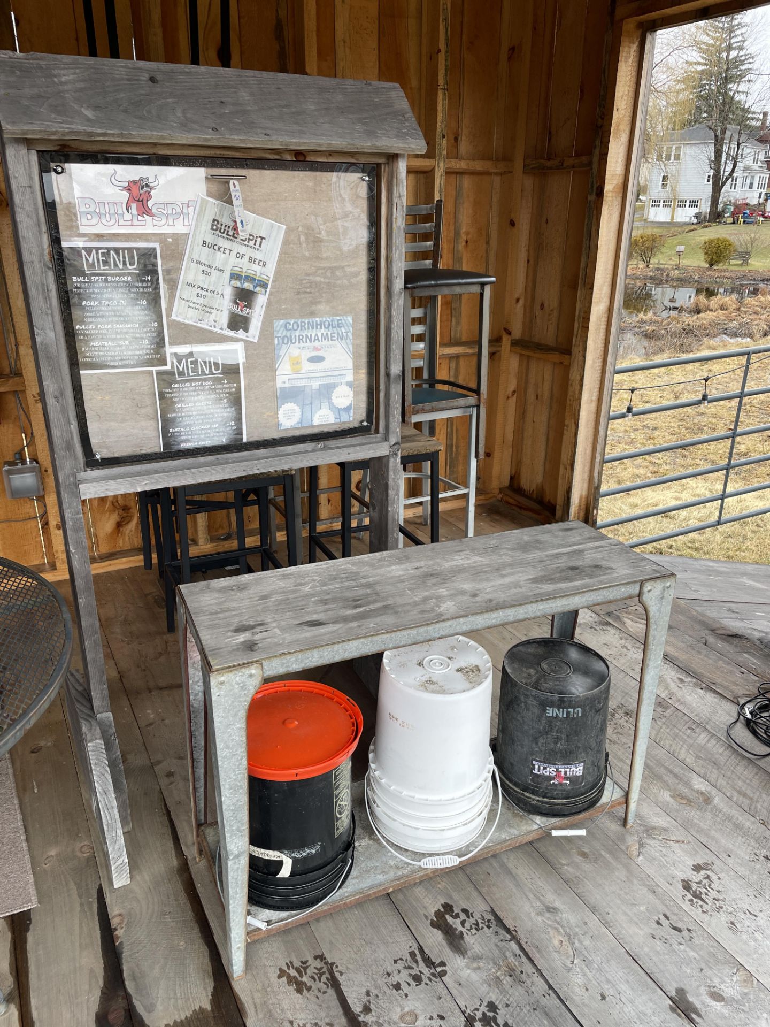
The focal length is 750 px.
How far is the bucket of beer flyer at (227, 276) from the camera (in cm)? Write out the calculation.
Endpoints: (242, 206), (210, 330)
Real size: about 28.3 cm
Size in pixels = sqrt((242 - 210)^2 + (330 - 206)^2) = 128 px
Distance = focal length * real size / size in pixels = 750 * 28.3 / 128 = 165.8 cm
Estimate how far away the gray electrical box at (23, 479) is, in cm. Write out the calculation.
Endpoints: (3, 479), (42, 479)
Real size: about 15.5 cm
Size in pixels = 42 - 3 = 39 px
Distance = focal length * real size / size in pixels = 750 * 15.5 / 39 = 298.1 cm
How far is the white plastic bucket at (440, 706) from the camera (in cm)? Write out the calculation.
Endpoints: (437, 639), (437, 796)
Real size: about 34.6 cm
Size in pixels = 796 - 639 = 157 px
Distance = focal length * real size / size in pixels = 750 * 34.6 / 157 = 165.3 cm
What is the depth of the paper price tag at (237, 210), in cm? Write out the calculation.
Endpoints: (233, 179), (243, 232)
Real size: about 11.7 cm
Size in pixels = sqrt((243 - 233)^2 + (232 - 179)^2) = 54 px
Distance = focal length * real size / size in pixels = 750 * 11.7 / 54 = 162.5 cm
